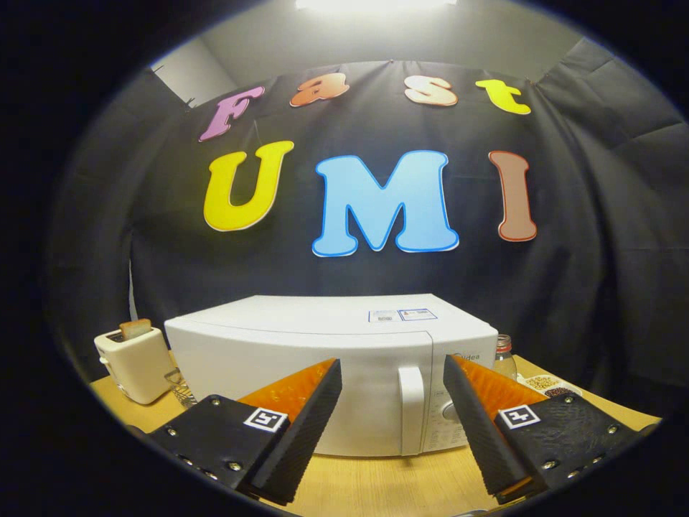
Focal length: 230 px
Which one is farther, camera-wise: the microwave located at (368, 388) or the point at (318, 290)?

the point at (318, 290)

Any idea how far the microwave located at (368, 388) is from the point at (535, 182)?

approximately 737mm

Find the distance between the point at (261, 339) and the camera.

approximately 207mm

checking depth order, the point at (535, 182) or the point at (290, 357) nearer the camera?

the point at (290, 357)

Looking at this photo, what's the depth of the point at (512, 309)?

approximately 492mm

